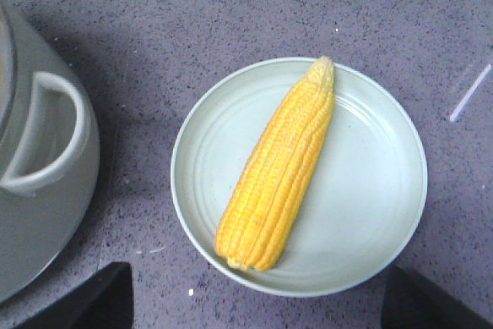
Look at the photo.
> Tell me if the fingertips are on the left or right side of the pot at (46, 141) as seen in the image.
right
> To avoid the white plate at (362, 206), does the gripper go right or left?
left
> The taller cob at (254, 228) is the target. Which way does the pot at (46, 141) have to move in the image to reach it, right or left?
right
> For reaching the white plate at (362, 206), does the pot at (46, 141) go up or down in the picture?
down
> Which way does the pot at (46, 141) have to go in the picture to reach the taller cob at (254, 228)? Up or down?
down
